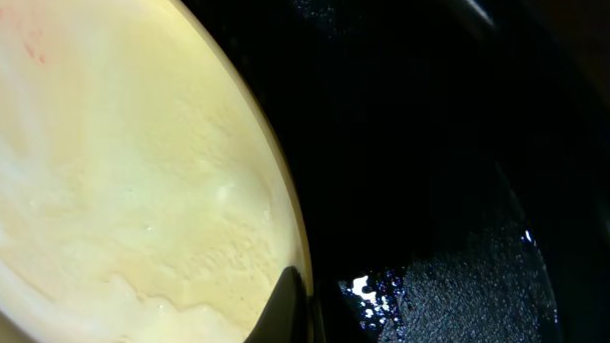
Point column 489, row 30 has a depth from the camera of 0.07 meters.
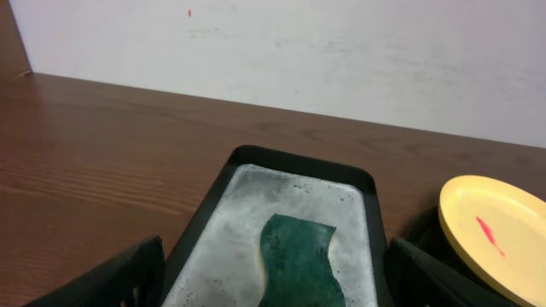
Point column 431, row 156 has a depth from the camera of 0.51 meters.
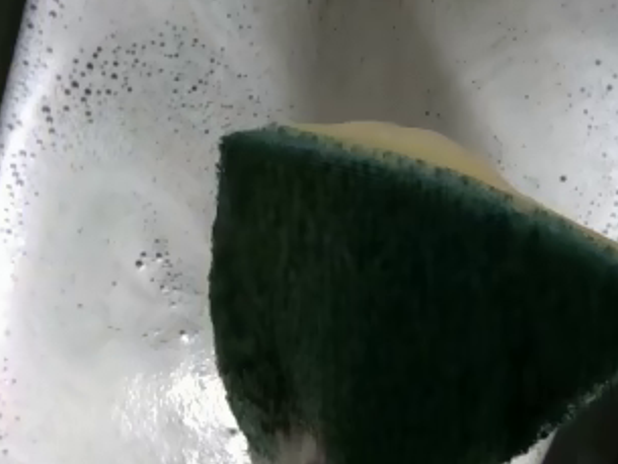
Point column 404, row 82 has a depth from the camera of 0.18 meters.
